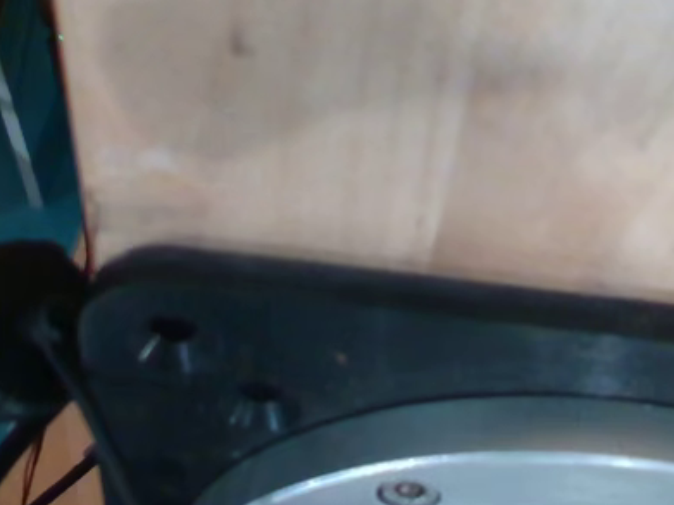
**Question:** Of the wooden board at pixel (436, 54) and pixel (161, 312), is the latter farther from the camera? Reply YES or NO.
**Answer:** YES

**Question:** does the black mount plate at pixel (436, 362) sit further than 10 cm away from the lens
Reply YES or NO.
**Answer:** YES

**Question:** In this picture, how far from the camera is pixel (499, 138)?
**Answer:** Relative to the camera, pixel (499, 138) sits at a depth of 11.0 cm.

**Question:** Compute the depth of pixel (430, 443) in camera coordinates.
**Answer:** Looking through the camera, pixel (430, 443) is about 13.1 cm away.

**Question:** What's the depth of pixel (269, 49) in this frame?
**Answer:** The distance from the camera to pixel (269, 49) comes out to 10.4 cm.

